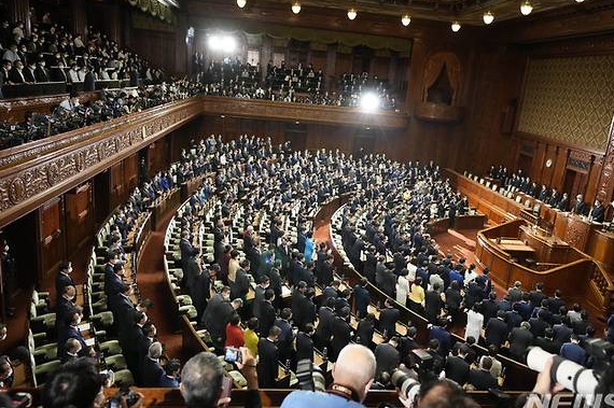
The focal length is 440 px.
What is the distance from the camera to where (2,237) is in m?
6.78

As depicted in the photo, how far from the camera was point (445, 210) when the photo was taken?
14.4 m

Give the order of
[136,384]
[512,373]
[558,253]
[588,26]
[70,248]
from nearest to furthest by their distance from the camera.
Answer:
[136,384]
[512,373]
[70,248]
[558,253]
[588,26]

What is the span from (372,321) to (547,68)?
15.0 m

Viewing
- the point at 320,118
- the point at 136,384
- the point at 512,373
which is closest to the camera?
the point at 136,384

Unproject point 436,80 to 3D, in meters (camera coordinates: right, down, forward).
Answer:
(5.91, -5.63, 19.76)

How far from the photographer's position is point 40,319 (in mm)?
5478

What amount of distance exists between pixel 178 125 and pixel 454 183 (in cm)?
1150

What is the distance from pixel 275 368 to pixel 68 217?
608 cm

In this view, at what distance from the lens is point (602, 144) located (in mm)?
13170

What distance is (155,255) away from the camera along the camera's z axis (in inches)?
355

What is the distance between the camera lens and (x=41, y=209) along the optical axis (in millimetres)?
7416

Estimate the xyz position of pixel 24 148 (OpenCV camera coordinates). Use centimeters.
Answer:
(-345, -69, 547)

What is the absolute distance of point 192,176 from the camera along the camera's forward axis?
13.3 meters

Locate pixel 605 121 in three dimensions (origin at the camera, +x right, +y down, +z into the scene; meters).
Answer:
(9.09, -2.52, 13.10)

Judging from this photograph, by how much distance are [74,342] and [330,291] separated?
3532 mm

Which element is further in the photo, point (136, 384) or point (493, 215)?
point (493, 215)

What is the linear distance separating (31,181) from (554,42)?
56.1 ft

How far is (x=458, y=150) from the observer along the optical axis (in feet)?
66.9

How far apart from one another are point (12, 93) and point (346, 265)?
6532 mm

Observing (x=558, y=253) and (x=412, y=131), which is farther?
(x=412, y=131)

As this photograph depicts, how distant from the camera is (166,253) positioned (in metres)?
7.98

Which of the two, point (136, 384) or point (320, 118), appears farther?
point (320, 118)
